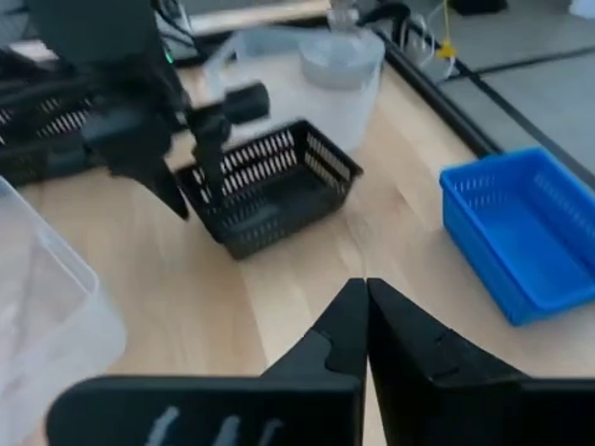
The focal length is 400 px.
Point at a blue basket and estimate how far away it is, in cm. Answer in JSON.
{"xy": [553, 254], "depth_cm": 37.3}
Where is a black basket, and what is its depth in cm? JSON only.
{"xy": [289, 172], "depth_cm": 45.9}
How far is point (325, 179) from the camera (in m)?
0.438
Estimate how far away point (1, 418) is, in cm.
29.4
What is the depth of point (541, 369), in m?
0.312
